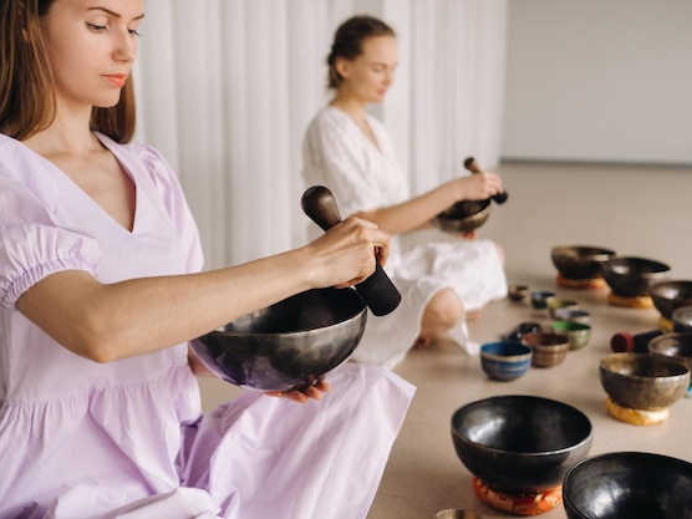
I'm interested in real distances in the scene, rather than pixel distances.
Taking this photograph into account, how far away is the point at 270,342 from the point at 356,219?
0.75 feet

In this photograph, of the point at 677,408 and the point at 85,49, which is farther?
the point at 677,408

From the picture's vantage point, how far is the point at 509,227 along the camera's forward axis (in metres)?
5.18

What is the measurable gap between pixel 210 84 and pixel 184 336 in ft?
7.52

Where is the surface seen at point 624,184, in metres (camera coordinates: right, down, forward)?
(2.30, -0.62, 7.09)

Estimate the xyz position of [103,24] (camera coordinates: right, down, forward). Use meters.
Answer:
(-0.38, -0.37, 1.34)

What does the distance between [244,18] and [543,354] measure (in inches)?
70.2

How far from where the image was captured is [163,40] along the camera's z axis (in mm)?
2998

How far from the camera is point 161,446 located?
4.57 feet

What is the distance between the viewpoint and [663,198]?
633 centimetres

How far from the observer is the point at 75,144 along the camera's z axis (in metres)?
1.47

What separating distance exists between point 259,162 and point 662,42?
605cm

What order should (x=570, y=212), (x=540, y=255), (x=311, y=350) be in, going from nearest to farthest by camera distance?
1. (x=311, y=350)
2. (x=540, y=255)
3. (x=570, y=212)

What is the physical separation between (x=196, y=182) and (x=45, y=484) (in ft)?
6.83

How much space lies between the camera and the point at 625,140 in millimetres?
8515

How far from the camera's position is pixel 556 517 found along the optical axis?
1.85 meters

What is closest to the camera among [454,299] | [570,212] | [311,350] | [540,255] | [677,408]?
[311,350]

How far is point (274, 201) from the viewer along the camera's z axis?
3759 millimetres

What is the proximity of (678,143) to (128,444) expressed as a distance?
7999 mm

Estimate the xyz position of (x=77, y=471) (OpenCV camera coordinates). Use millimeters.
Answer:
(-407, 321, 1312)

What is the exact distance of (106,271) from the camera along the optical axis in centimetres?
134

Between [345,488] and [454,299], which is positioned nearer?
[345,488]

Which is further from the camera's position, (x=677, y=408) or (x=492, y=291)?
(x=492, y=291)
